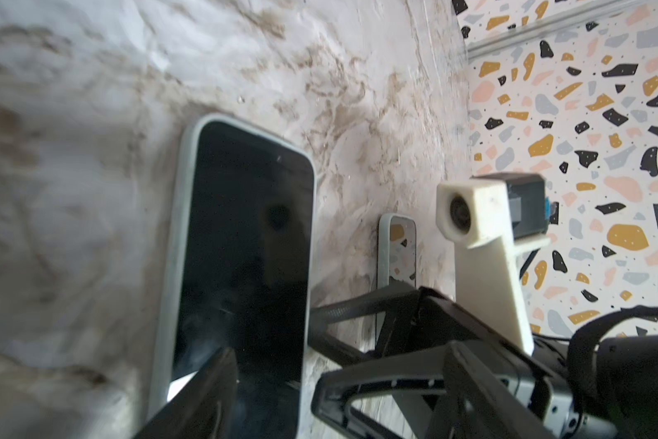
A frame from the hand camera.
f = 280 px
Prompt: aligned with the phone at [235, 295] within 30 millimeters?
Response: nope

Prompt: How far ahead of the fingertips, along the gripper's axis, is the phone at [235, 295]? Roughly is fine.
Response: 28 millimeters

